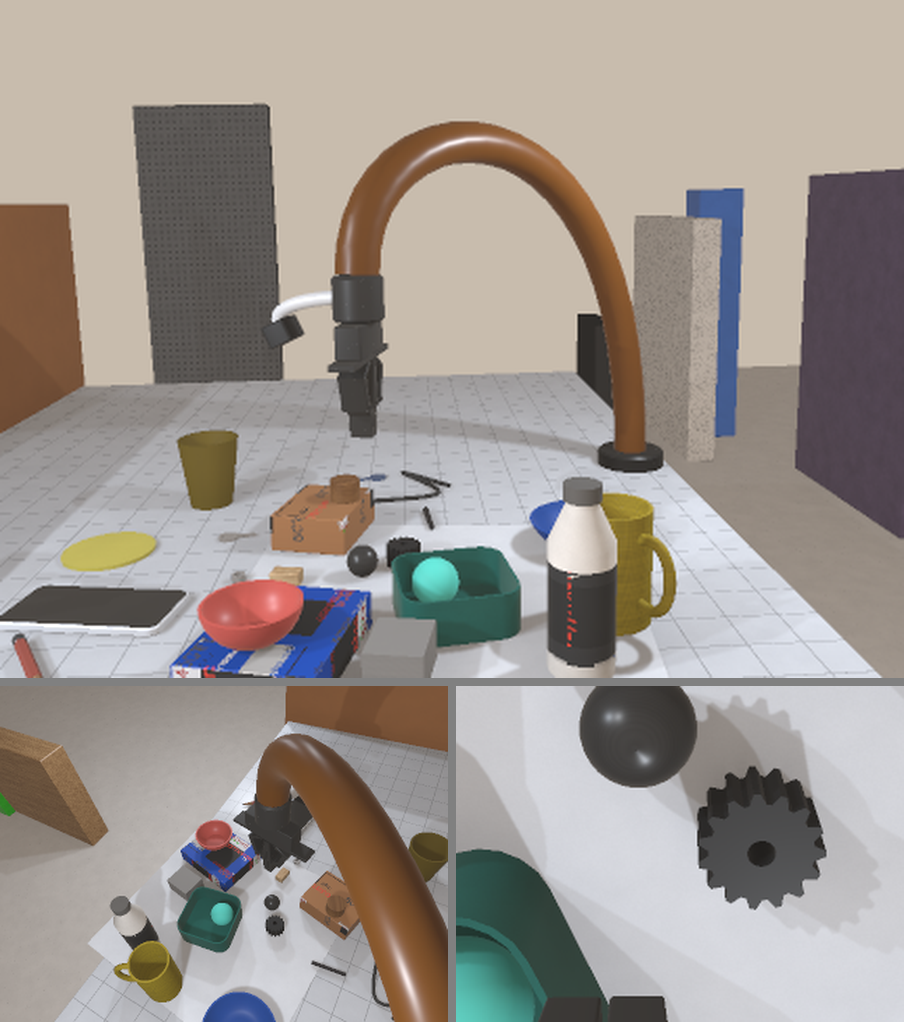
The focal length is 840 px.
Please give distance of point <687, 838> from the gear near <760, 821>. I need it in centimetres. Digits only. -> 3.3
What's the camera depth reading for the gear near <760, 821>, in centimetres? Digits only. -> 22.8
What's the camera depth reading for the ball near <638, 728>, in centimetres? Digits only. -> 20.7
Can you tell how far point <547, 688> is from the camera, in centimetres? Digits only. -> 23.4
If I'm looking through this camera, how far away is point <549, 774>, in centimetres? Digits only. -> 24.6
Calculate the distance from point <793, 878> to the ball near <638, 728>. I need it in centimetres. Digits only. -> 6.3
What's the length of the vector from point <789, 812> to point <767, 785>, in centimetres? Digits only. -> 1.6
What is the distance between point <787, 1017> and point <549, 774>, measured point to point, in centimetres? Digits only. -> 11.4
